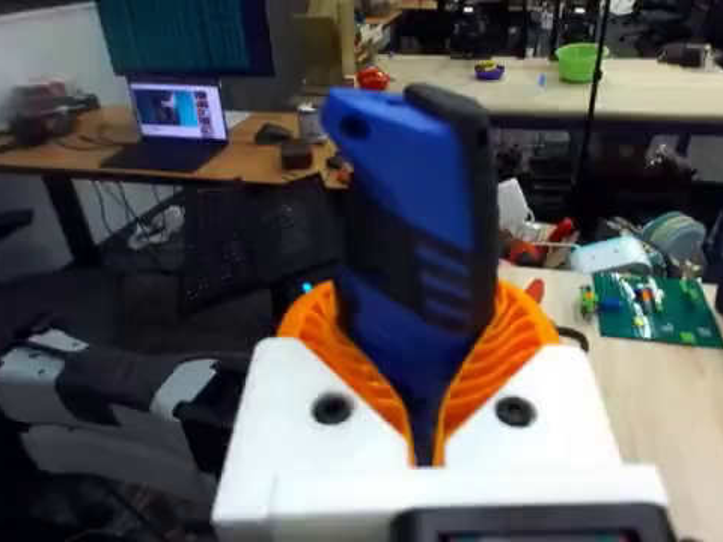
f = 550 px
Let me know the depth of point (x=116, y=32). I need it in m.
around 1.912 meters
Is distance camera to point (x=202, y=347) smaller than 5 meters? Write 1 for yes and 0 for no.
1
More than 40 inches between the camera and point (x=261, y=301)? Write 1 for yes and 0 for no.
1
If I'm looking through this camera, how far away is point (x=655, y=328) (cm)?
around 72.7 centimeters
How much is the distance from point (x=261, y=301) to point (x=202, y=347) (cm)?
around 33.4 centimeters
